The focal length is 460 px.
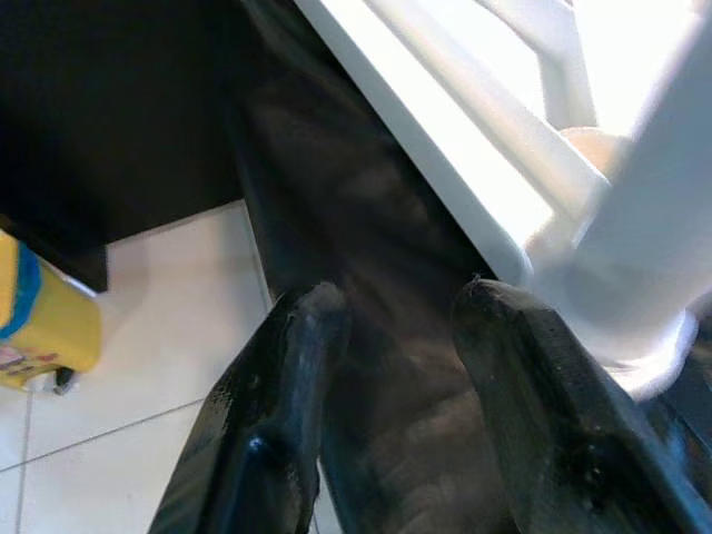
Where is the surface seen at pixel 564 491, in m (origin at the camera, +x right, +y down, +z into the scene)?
(0.027, 0.030, 0.060)

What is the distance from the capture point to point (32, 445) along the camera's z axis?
2.707 feet

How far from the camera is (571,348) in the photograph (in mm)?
68

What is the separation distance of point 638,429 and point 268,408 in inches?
1.90

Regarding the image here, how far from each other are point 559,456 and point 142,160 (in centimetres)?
90.0

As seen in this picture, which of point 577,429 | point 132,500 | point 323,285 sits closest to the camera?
point 577,429

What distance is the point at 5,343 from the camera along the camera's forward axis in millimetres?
768

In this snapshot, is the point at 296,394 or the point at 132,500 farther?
the point at 132,500

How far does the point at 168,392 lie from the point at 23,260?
34.2 cm

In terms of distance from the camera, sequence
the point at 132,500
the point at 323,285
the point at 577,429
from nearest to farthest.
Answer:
the point at 577,429, the point at 323,285, the point at 132,500

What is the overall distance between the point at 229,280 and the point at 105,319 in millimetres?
271

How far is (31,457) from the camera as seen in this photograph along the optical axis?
0.817 meters

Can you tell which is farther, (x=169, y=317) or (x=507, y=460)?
(x=169, y=317)

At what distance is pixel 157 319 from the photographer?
0.909 meters

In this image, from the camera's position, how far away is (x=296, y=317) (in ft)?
0.259

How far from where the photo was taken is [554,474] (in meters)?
0.062

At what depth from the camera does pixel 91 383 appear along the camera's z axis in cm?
86.5

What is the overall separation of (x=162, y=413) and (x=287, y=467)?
85.2cm

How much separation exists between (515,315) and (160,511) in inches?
2.36

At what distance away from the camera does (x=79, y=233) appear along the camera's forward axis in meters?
0.869

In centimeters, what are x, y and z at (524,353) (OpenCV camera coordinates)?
(2.5, 1.3, 7.0)

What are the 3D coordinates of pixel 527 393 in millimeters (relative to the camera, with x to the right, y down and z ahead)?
(25, 19, 67)
